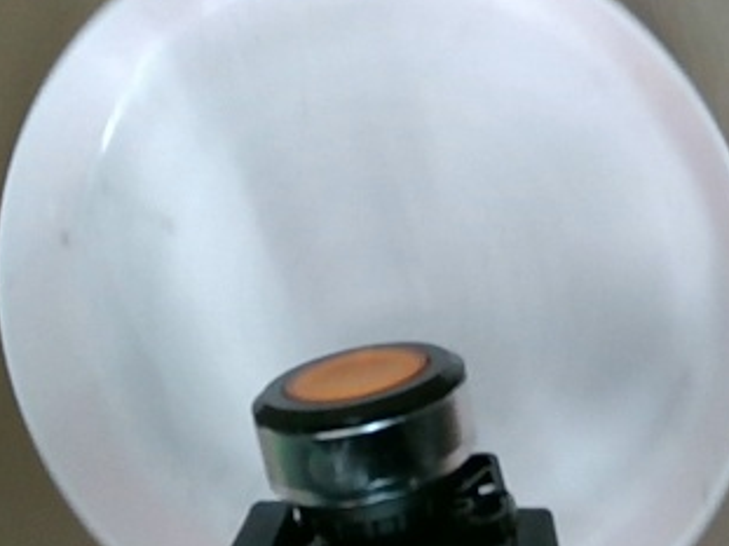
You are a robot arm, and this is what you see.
Operator: Can you tell how far the spot at pixel column 687, row 10 is from the camera?
Robot: About 0.195 m.
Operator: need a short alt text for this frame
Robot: Orange-topped push button in front of a white dish
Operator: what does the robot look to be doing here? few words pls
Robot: Holding a part over a white dish
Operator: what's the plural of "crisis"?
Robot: Crises
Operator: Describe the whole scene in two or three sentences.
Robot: A round white dish fills most of the view, with a brownish surface showing at the corners. At the bottom centre is a cylindrical part with an orange top, a black rim and a shiny metal collar, with black pieces below it. The image is slightly blurry.
Operator: How far is the orange switch near column 369, row 439 from me, looking through this camera?
Robot: About 0.136 m.
